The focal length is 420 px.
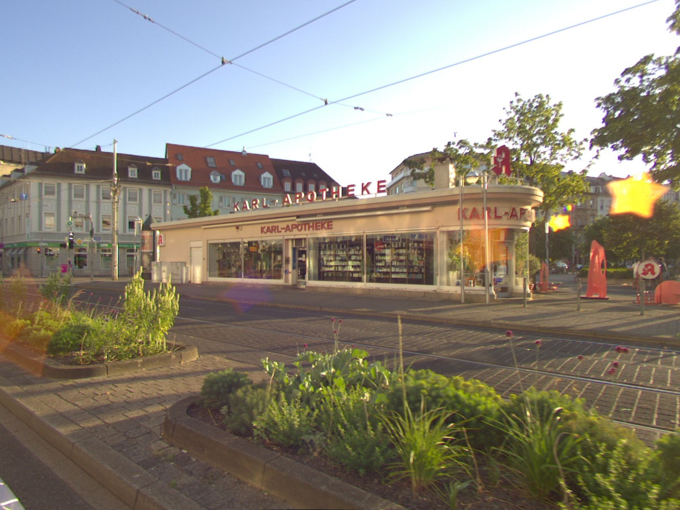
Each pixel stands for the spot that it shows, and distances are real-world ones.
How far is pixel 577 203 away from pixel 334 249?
29.7 metres

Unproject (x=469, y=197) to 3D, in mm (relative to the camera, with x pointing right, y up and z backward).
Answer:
(4557, 1962, -15378)

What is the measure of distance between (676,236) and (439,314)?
79.6 ft

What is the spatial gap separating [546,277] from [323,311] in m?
12.8

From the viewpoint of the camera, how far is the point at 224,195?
56.4 metres

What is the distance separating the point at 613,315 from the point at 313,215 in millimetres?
12301

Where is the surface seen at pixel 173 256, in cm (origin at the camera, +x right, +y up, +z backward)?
(-1111, -10, -2757)

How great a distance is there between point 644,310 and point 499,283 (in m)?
5.18

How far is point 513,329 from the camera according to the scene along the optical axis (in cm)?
952

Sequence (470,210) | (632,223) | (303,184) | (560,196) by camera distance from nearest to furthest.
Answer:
1. (470,210)
2. (560,196)
3. (632,223)
4. (303,184)

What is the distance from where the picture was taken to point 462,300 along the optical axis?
1488 centimetres

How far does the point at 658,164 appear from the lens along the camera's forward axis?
14.4 metres

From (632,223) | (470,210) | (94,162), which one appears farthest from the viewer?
(94,162)

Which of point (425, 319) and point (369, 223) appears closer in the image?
point (425, 319)

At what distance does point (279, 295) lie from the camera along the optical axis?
60.6 feet

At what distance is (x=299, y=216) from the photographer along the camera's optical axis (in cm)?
2055

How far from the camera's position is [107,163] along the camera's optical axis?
5190cm

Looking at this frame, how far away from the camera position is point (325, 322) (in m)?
10.6

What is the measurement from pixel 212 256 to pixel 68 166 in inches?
1411

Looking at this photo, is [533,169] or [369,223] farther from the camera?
[533,169]

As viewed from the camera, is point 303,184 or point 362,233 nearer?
point 362,233

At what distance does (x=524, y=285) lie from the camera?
1656cm

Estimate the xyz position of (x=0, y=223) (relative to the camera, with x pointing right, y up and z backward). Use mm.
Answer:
(-44931, 4045, -53235)
